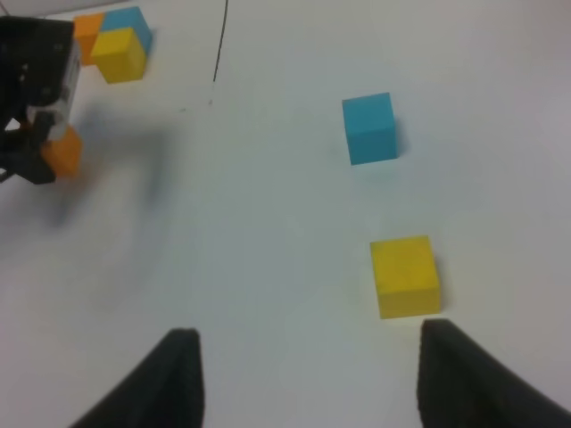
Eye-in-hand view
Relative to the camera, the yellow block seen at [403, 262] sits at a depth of 14.2 inches.
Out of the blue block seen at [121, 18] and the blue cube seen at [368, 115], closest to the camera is the blue cube.
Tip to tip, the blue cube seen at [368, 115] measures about 2.1 inches.
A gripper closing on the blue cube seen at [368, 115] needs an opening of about 1.5 inches.
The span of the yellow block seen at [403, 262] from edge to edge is 1.6 inches.
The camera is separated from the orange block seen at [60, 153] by 16.0 inches.
